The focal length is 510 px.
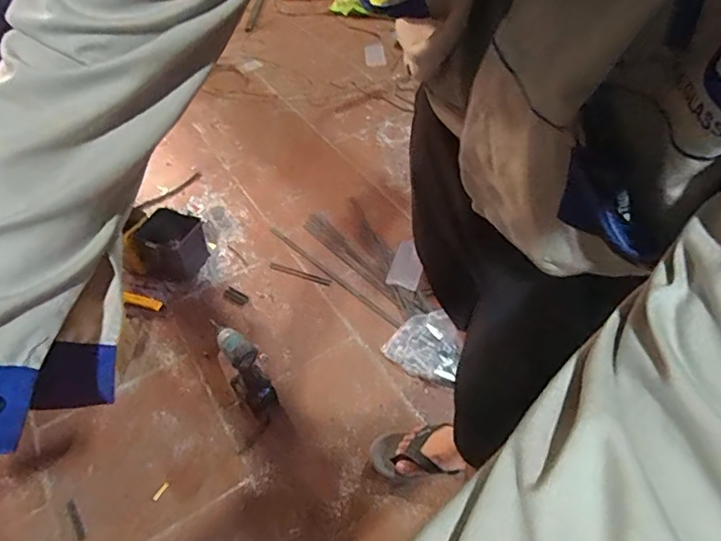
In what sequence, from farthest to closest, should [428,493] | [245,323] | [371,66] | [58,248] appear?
[371,66]
[245,323]
[428,493]
[58,248]

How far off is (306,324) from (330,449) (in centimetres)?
37.2

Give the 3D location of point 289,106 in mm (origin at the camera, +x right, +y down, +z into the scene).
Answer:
(-314, -724, 2253)

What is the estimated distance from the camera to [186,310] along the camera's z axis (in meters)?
1.502

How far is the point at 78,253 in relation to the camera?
0.325 m

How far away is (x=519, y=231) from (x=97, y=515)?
119.6cm

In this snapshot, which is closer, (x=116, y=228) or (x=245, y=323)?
(x=116, y=228)

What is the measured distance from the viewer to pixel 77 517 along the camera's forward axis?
1.136 meters

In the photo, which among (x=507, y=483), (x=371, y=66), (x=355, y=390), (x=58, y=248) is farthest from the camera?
(x=371, y=66)

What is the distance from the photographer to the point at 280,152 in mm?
2039

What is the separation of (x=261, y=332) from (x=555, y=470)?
4.364ft

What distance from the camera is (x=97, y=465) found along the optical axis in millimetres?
1214

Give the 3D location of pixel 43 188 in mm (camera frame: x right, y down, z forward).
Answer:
(-182, -47, 294)

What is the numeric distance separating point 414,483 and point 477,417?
657 mm

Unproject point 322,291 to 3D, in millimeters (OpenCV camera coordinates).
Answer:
(-115, 63, 1544)

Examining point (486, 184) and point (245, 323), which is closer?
point (486, 184)

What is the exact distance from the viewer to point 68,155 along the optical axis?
0.971 feet

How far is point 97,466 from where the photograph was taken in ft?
3.979

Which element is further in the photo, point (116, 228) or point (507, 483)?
point (116, 228)

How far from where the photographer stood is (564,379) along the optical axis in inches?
8.07

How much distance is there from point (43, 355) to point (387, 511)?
3.145ft

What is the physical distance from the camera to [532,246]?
0.342 meters

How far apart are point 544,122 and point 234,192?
1.747 meters
